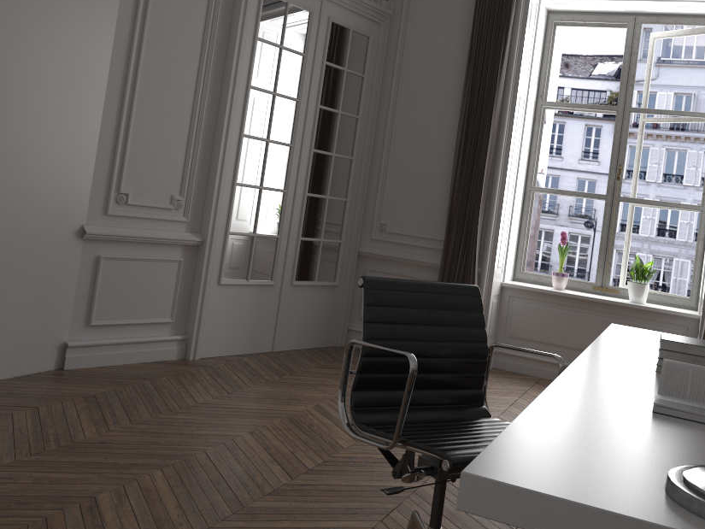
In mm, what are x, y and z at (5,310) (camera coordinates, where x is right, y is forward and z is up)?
(-1773, 3971, -230)

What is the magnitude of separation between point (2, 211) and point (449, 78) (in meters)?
3.50

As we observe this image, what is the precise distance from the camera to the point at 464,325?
252 cm

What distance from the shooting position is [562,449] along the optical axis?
140 centimetres

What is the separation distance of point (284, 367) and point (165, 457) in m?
1.95

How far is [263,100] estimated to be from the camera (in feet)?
16.9

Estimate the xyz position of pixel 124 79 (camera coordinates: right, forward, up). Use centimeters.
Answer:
(-134, 438, 108)

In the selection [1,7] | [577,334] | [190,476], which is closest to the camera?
[190,476]

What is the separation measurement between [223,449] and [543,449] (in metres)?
2.29

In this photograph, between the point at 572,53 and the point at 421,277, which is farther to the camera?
the point at 572,53

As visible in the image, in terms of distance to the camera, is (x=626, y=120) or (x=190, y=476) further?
(x=626, y=120)

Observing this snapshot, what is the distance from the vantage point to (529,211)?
648cm

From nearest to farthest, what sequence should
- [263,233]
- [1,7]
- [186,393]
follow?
[1,7] → [186,393] → [263,233]

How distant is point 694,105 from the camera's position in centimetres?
839

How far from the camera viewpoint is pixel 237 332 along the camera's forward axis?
17.5 feet

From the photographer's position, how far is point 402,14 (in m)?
6.05

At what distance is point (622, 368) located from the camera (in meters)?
2.35

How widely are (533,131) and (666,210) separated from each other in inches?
121

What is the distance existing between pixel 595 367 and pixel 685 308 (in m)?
4.02

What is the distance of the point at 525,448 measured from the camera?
137 cm

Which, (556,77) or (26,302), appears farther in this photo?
(556,77)

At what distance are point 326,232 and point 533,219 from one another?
13.1 ft

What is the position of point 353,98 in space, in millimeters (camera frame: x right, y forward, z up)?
(5, 5865, 1305)
